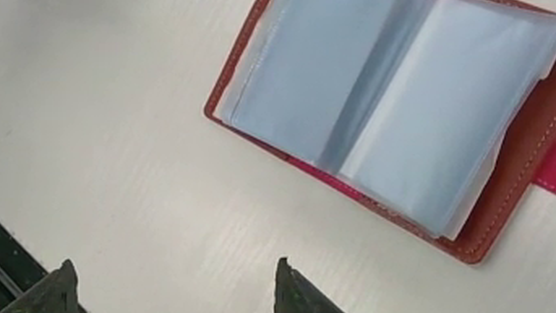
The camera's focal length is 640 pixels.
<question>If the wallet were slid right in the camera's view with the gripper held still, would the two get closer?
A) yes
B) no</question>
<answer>B) no</answer>
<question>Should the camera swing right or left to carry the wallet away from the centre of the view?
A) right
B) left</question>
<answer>B) left</answer>
